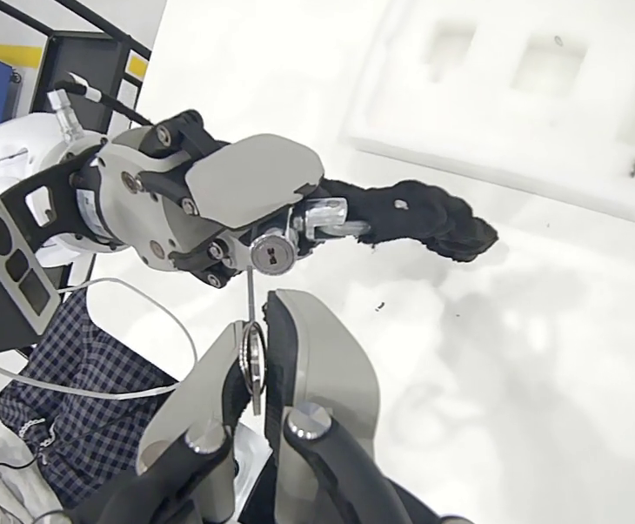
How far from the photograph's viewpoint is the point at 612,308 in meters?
0.38

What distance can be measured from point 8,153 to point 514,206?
0.43 m

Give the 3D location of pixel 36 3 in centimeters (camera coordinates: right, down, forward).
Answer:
(-126.4, -117.3, 184.1)

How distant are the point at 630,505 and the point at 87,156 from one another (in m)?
0.50

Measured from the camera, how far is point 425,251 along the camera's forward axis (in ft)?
1.48

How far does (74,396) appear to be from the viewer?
2.325 ft

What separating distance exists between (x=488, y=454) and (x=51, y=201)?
1.396 ft

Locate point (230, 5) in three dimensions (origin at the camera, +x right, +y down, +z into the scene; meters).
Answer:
(-0.121, -0.346, 0.593)

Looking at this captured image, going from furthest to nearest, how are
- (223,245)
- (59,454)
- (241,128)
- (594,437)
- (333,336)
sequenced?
(59,454)
(241,128)
(594,437)
(223,245)
(333,336)

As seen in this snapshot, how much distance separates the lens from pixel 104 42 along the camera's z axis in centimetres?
101.3

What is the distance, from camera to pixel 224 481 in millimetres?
78

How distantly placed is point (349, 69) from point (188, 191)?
1.263 ft

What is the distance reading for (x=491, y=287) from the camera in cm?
41.9

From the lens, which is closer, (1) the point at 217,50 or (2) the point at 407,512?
(2) the point at 407,512

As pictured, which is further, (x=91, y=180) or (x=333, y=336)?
(x=91, y=180)

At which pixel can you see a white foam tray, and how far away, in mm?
(562, 69), 396 mm

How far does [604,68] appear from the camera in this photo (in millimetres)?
381

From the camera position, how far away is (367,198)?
0.19m
